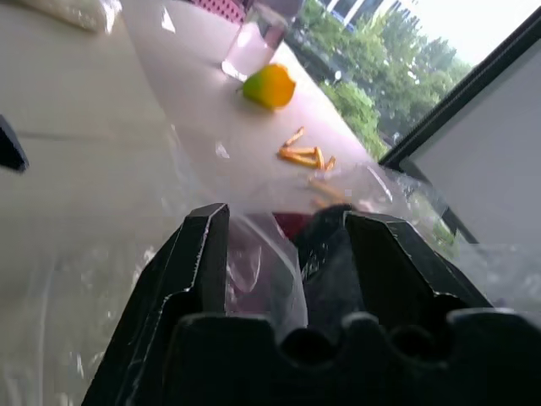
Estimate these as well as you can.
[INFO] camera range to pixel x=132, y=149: 29.3 centimetres.
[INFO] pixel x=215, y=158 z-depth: 34.4 centimetres.
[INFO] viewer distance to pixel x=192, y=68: 47.6 centimetres.
